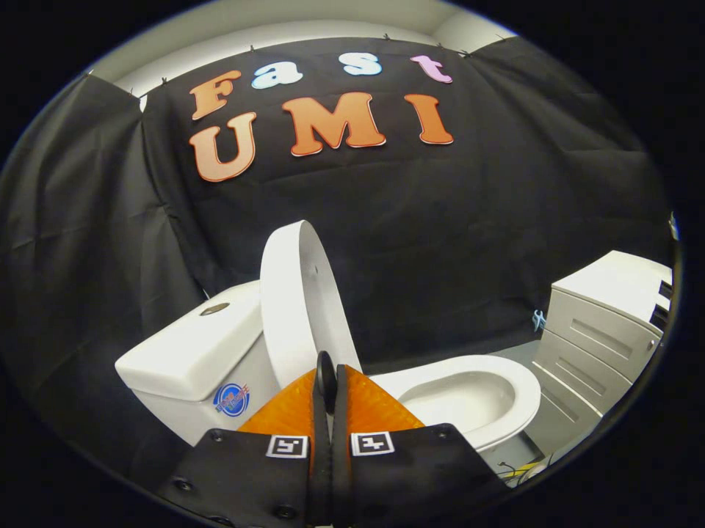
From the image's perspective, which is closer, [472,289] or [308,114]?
[308,114]

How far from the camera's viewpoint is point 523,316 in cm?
106.3

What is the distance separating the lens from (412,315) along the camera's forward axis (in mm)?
1020

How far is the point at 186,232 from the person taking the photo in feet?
2.81

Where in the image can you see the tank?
[183,356]

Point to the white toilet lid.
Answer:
(297, 292)

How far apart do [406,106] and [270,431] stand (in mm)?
1147

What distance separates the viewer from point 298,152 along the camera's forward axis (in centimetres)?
81.2

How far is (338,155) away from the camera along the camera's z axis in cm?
82.8

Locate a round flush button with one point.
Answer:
(214,309)

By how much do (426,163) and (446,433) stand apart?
998mm

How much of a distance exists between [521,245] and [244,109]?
1445mm

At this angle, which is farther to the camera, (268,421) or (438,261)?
(438,261)

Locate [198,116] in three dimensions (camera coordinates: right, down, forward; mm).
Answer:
(-664, -782, 711)

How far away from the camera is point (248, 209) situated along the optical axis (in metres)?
0.86

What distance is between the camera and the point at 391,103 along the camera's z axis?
0.79 m

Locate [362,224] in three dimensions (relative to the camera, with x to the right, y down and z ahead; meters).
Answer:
(0.039, -0.171, 0.904)

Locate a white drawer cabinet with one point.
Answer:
(602, 323)

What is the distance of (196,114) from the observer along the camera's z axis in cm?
70.4

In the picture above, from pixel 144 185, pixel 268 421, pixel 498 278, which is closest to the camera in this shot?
pixel 268 421

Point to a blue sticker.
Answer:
[231,399]

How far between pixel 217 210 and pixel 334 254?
0.53m
